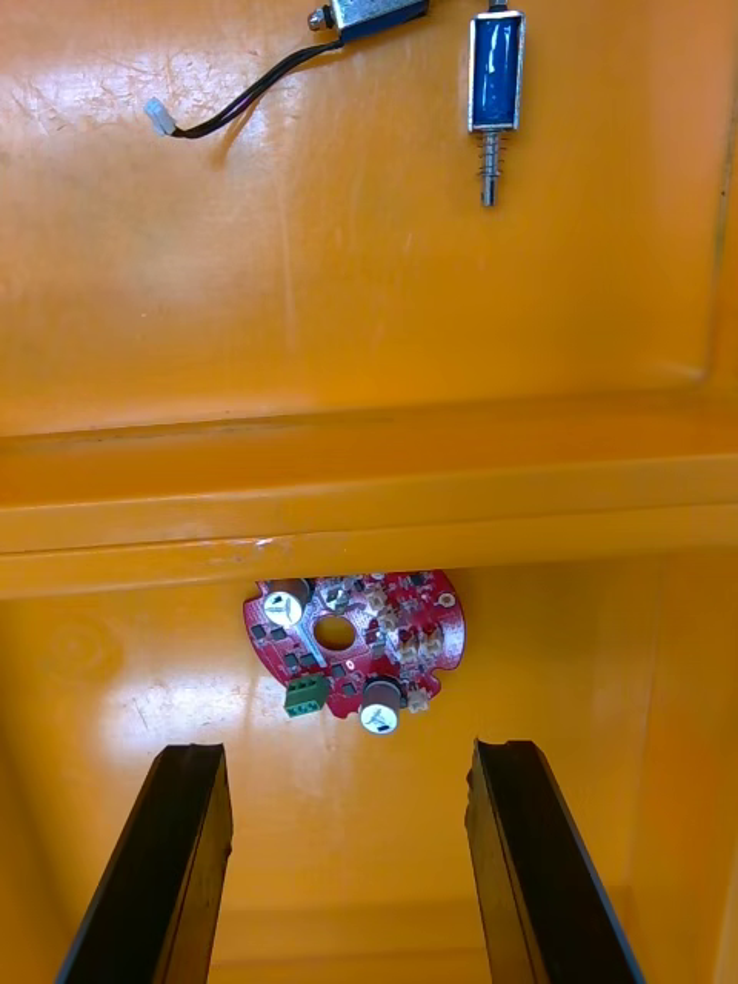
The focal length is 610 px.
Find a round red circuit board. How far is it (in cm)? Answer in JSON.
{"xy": [354, 646], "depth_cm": 25.3}
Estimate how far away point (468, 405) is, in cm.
22.7
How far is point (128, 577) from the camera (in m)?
0.18
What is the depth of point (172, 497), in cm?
17.3
